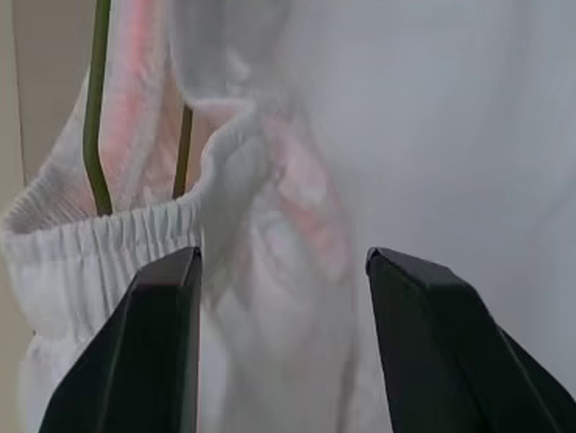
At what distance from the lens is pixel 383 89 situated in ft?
1.05

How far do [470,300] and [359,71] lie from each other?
0.26m

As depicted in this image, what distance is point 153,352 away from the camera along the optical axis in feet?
0.23

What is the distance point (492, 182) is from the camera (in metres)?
0.28

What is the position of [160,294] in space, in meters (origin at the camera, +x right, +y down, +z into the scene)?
(-0.016, 0.010, 0.078)

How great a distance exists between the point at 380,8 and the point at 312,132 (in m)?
0.08

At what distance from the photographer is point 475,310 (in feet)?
0.26

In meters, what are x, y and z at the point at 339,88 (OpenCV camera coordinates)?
(0.026, -0.066, 0.328)

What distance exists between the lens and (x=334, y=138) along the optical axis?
31.1cm

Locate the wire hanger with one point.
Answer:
[100,63]

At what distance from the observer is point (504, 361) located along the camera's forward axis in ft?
0.24

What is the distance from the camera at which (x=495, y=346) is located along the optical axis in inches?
2.92

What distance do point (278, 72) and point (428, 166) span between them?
10.2 centimetres

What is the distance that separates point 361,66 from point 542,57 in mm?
85

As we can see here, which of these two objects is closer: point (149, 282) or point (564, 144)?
point (149, 282)

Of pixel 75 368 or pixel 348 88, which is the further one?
pixel 348 88

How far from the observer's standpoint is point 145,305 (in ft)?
0.25

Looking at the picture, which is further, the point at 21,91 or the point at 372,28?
the point at 21,91
